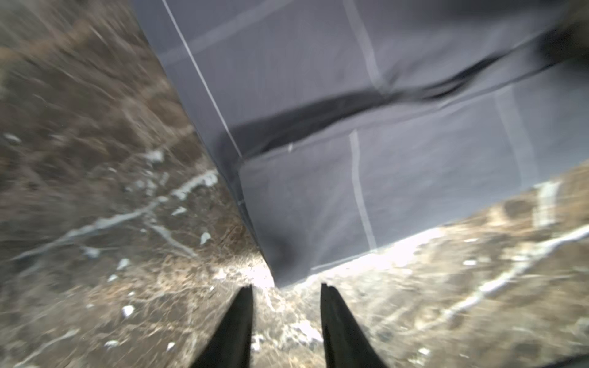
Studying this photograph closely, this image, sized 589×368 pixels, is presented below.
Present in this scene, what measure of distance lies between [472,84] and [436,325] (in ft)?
0.514

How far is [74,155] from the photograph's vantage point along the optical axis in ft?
0.404

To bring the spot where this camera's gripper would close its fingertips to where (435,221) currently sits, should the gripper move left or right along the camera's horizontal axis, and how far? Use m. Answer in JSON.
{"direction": "right", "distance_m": 0.096}

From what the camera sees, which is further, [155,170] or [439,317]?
[439,317]

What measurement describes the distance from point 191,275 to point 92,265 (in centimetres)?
6.2

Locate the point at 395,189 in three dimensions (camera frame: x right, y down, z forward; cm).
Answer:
(6.5, 0.5, 12.8)

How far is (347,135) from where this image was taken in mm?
112

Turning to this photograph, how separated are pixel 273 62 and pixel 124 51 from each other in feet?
0.285

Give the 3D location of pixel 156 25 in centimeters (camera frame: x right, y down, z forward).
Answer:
(-7.7, -8.3, 11.7)

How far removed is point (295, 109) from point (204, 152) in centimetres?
6.1

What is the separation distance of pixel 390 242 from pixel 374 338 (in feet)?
0.234

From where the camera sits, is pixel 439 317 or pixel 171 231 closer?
pixel 171 231

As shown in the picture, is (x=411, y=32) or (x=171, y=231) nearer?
(x=411, y=32)

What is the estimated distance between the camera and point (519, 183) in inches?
5.37

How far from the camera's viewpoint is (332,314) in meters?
0.073

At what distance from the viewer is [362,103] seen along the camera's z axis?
0.108 m

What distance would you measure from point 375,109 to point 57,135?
7.20 inches

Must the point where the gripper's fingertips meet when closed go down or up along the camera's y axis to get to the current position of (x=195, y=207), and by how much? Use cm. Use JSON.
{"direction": "up", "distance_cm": 3.4}

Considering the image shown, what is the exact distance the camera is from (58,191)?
0.125 meters

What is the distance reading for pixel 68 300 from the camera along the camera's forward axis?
0.436 ft

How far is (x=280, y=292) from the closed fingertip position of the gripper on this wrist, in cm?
5.2

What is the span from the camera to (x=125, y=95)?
0.121 m

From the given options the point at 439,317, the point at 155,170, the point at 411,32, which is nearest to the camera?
the point at 411,32

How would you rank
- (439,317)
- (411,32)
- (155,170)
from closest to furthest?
1. (411,32)
2. (155,170)
3. (439,317)

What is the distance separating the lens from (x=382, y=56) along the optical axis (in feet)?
0.346

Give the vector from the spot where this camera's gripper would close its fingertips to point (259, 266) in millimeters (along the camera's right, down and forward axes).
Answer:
(-21, 4, 44)

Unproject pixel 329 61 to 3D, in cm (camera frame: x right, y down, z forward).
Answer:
(2.0, -5.8, 10.7)
